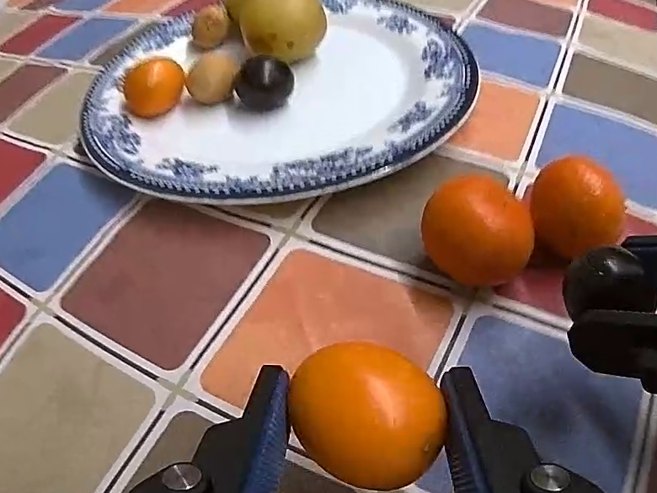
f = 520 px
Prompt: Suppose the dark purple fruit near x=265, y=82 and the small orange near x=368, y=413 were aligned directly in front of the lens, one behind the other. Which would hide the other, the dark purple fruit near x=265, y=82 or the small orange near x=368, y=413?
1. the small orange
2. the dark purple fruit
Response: 1

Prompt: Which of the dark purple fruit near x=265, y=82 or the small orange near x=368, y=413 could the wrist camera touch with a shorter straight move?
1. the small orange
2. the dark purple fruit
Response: 1

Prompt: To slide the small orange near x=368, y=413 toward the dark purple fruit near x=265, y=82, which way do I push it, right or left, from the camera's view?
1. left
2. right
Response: 1

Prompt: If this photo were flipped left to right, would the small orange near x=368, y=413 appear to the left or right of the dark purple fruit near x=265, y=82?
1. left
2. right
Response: 1

